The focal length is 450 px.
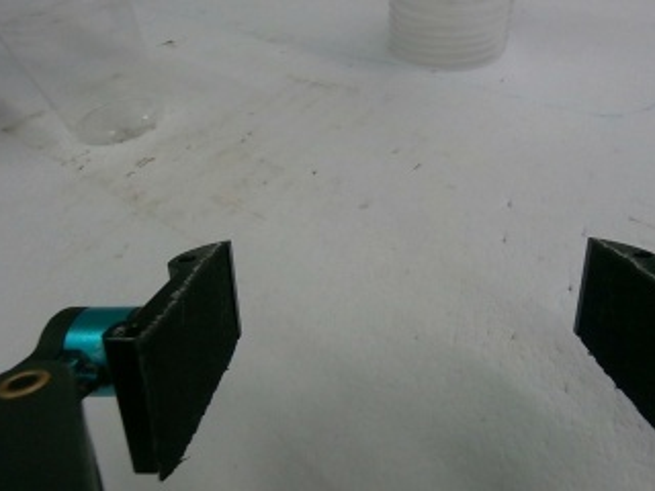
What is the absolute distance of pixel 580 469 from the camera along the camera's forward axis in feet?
0.336

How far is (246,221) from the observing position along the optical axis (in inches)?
6.97

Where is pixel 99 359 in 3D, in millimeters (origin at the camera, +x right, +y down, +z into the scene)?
(-34, 17, 69)

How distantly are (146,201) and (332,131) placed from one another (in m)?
0.089

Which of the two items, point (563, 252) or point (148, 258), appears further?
point (148, 258)

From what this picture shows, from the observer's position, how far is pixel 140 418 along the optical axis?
65 mm

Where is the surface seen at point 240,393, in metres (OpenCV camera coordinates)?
(-0.024, 0.042, 0.128)

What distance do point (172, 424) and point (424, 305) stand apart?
0.291 feet

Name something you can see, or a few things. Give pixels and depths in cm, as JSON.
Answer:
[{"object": "single cup", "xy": [80, 70], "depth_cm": 20.3}]

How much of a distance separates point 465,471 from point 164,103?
236 mm

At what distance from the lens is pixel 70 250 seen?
178 millimetres

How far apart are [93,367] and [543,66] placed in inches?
10.13

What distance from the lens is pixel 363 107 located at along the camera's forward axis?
0.227 meters

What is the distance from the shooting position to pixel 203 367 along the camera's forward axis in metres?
0.082

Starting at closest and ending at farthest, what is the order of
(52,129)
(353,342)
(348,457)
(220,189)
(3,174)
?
1. (348,457)
2. (353,342)
3. (220,189)
4. (3,174)
5. (52,129)

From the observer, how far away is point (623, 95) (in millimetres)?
209

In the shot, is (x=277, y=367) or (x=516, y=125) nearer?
(x=277, y=367)

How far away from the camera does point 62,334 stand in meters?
0.071
